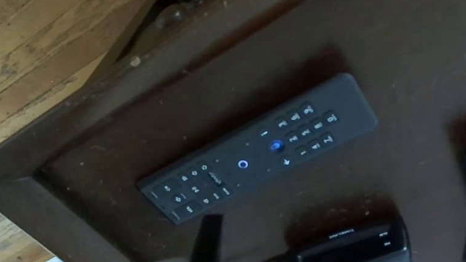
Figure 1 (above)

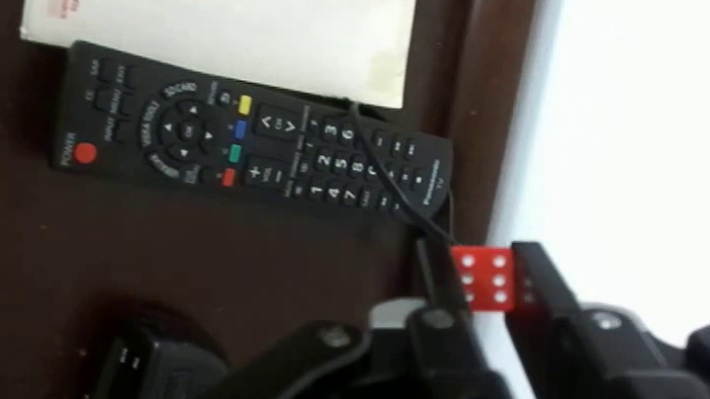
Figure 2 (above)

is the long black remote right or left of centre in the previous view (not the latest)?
right
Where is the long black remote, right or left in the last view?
left
